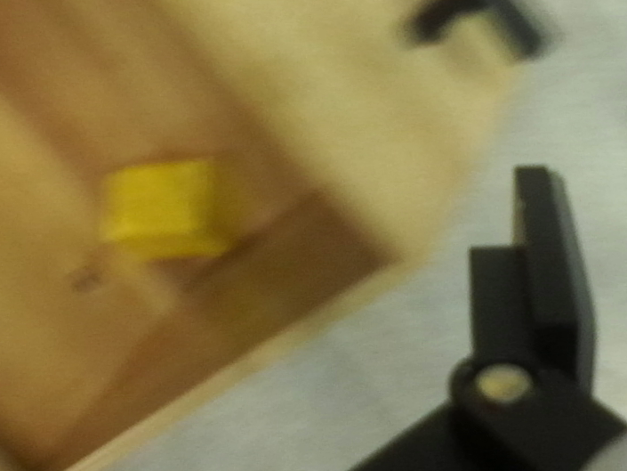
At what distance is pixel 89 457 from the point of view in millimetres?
303

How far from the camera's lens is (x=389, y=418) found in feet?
1.547

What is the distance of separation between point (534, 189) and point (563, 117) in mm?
224

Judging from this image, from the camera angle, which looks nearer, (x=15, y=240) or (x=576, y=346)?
(x=576, y=346)

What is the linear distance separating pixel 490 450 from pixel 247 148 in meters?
0.303

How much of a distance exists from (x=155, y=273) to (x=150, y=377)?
0.088 m

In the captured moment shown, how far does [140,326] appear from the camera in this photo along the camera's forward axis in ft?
1.295

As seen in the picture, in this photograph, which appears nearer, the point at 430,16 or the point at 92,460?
the point at 430,16

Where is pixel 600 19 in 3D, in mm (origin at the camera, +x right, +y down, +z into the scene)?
(101, -77, 326)

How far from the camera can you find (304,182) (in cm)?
39.6

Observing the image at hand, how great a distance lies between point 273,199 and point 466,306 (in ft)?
0.314

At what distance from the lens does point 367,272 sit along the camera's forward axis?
236mm

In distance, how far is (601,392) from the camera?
41.6 cm

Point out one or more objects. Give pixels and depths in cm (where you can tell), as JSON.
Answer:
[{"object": "open drawer", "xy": [252, 96]}, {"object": "yellow block", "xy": [164, 210], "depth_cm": 38.5}]

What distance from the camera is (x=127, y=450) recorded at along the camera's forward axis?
29.5 cm

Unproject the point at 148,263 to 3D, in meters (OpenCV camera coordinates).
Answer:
(-0.065, 0.011, 0.410)

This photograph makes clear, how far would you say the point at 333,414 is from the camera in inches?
19.03

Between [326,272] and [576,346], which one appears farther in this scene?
[326,272]
